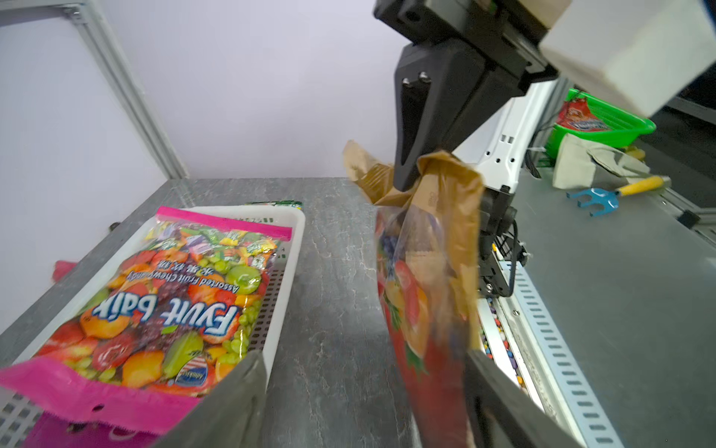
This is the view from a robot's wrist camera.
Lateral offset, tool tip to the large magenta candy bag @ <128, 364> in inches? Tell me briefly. I'd say 9.8 inches left.
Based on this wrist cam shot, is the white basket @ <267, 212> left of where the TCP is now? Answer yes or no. yes
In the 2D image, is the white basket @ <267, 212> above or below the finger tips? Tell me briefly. The white basket @ <267, 212> appears above the finger tips in the 2D image.
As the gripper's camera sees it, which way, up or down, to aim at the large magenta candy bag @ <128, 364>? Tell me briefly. Down.
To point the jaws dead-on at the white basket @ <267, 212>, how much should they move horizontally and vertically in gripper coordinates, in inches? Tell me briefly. It's 6.4 inches left and 3.8 inches down.
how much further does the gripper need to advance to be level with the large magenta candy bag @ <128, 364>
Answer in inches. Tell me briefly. That'd be 4.4 inches.
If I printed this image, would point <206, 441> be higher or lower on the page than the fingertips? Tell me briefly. Point <206, 441> is lower in the image.
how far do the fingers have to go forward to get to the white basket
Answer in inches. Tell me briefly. That'd be 13.0 inches.
